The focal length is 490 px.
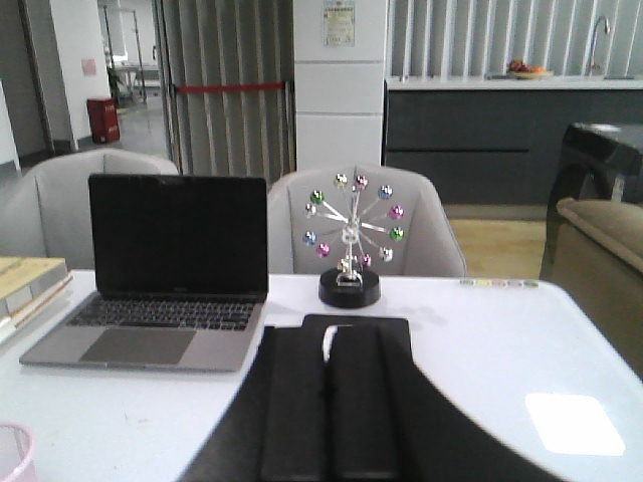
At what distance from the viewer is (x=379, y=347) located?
4.19 inches

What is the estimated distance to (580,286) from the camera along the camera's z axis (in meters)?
1.504

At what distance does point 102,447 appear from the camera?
539mm

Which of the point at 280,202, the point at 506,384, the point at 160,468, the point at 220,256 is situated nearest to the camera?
the point at 160,468

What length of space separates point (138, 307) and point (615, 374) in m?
0.697

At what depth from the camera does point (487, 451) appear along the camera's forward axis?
74 mm

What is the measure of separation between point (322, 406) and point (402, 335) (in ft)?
2.187

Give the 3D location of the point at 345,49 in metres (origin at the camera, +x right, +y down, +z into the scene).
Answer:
(0.167, -1.124, 3.105)

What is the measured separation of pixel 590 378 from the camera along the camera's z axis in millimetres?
642

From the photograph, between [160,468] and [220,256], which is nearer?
[160,468]

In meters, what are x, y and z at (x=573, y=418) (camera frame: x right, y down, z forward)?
(0.293, 0.217, 0.574)

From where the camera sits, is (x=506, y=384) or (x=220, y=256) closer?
(x=506, y=384)

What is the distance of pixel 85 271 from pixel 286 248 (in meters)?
0.400

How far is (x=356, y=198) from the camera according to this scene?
31.65 inches

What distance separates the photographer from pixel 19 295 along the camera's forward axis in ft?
2.459

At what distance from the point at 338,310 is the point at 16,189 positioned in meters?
0.869

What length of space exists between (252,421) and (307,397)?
0.040 ft

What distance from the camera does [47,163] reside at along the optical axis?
4.004ft

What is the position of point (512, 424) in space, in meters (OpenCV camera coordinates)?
(0.221, 0.221, 0.566)

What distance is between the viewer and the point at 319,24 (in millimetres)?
3080

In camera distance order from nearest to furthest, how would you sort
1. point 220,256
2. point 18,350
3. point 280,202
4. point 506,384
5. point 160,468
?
point 160,468 < point 506,384 < point 18,350 < point 220,256 < point 280,202

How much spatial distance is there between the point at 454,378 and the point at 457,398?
0.039 metres
